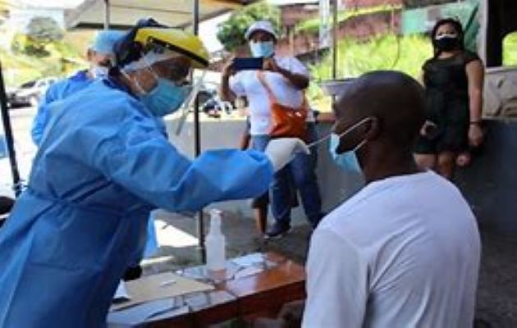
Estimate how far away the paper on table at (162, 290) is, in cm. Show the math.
Edge pixels: (110, 310), (214, 287)
Actual size ≈ 39.6 cm
Size in the image = √((214 − 110)² + (310 − 287)²) = 107 px
Focal length ≈ 680 px
Depth = focal length × actual size / size in the image = 680 × 39.6 / 107 = 251.7 cm
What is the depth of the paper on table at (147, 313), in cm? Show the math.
Edge pixels: (107, 322), (182, 303)
Actual size ≈ 25.9 cm
Size in the image = √((182 − 107)² + (322 − 303)²) = 77 px
Depth = focal length × actual size / size in the image = 680 × 25.9 / 77 = 228.7 cm
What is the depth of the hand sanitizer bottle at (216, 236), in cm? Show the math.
Edge pixels: (214, 209), (215, 271)
Actual size ≈ 25.2 cm
Size in the image = √((215 − 214)² + (271 − 209)²) = 62 px
Depth = focal length × actual size / size in the image = 680 × 25.2 / 62 = 276.4 cm
